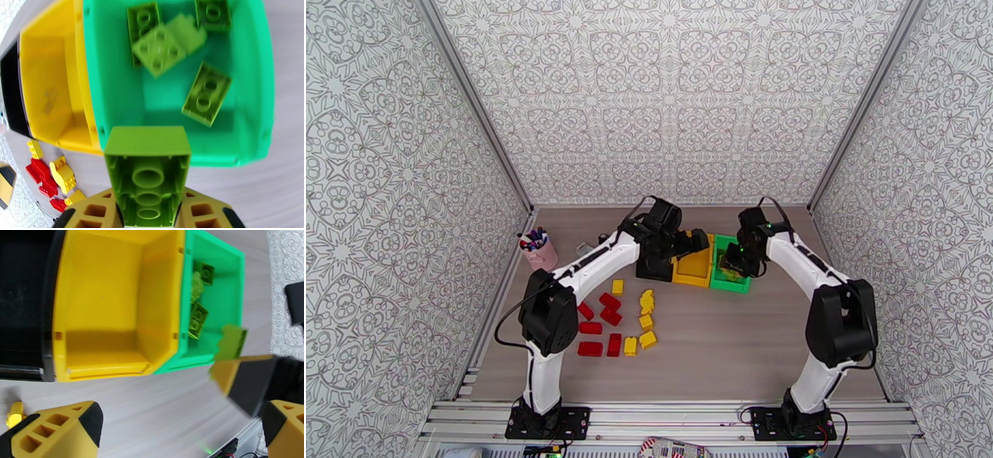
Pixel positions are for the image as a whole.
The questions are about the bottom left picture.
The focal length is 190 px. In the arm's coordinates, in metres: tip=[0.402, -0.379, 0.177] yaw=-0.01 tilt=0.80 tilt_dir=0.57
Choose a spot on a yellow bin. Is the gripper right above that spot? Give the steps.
Yellow bin: pixel (103, 284)
Where the gripper would land: (102, 366)
Error right in the picture ~ 0.014 m
Error up in the picture ~ 0.089 m
Picture right, in the arm's axes = (cos(yaw), sin(yaw)) = (cos(-0.01), sin(-0.01)) = (1.000, -0.010)
Picture up, in the arm's axes = (-sin(yaw), cos(yaw)) = (0.010, 1.000)
Move = error right * picture right + error up * picture up = 0.014 * (1.000, -0.010) + 0.089 * (0.010, 1.000) = (0.015, 0.089) m
Goal = tip + move = (0.402, -0.379) + (0.015, 0.089) = (0.417, -0.290) m
Length of the move = sqrt(0.015**2 + 0.089**2) = 0.090 m
Lined up (within 0.02 m)? 0.090 >= 0.02, so no
